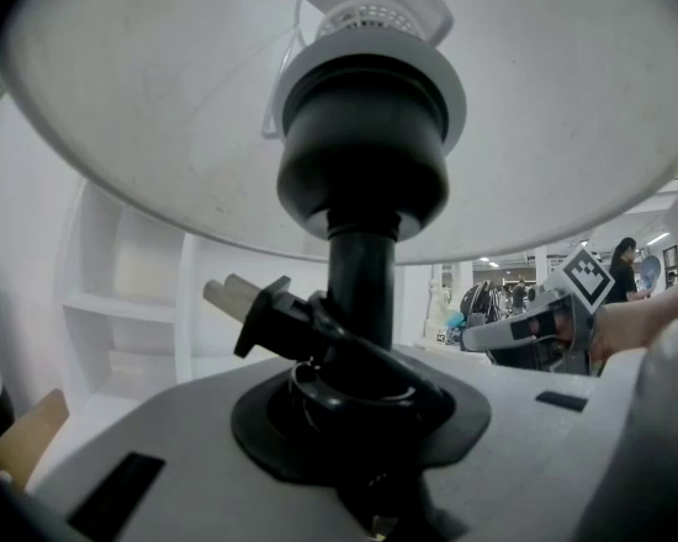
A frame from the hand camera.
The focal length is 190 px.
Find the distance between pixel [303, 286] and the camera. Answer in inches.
28.7 inches
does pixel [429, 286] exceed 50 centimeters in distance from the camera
yes
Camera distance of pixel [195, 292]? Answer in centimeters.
51.1 centimeters
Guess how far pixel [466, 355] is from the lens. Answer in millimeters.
879 millimeters
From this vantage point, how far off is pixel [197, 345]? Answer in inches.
20.0 inches
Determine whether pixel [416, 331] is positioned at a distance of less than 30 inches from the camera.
no
